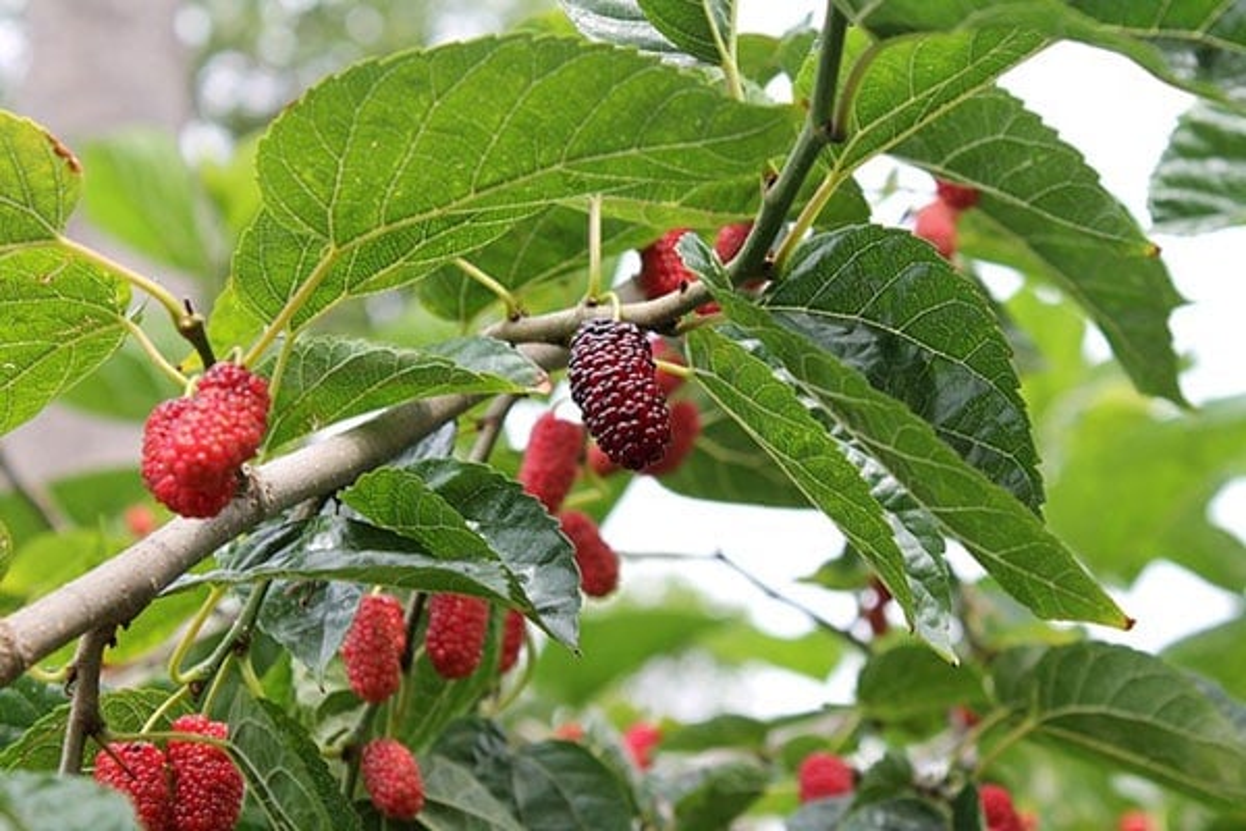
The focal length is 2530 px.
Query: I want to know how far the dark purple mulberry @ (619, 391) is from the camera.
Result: Somewhere near 40.2 cm.
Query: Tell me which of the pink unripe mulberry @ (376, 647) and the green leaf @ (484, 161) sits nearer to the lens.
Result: The green leaf is the nearer one.
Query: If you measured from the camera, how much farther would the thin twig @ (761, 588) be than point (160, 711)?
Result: The thin twig @ (761, 588) is farther by 20.8 cm.
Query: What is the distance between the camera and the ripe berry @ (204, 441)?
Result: 37.8 cm or so.
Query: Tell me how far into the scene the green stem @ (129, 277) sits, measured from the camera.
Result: Depth: 40.6 cm.
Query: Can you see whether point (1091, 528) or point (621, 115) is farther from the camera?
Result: Point (1091, 528) is further.
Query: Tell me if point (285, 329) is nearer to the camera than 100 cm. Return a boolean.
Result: true
